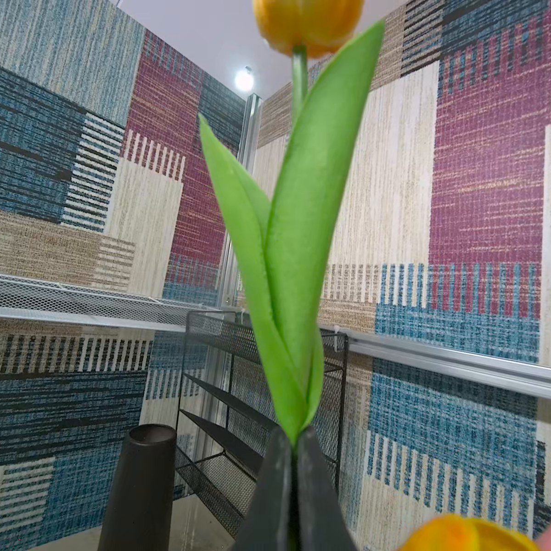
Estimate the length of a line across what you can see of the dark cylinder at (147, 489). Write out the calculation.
True span: about 7.8 cm
Endpoints: (112, 485), (172, 492)
Span in the image = sqrt((172 - 112)^2 + (492 - 485)^2) = 60 px
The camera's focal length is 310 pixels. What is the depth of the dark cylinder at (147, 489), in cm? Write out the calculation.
Depth = focal length * true span / span in the image = 310 * 7.8 / 60 = 40.3 cm
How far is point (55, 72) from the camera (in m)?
0.563
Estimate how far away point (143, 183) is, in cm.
67.2
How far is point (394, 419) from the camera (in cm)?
47.0
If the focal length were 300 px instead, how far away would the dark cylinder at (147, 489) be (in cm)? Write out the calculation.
Depth = focal length * true span / span in the image = 300 * 7.8 / 60 = 39.0 cm
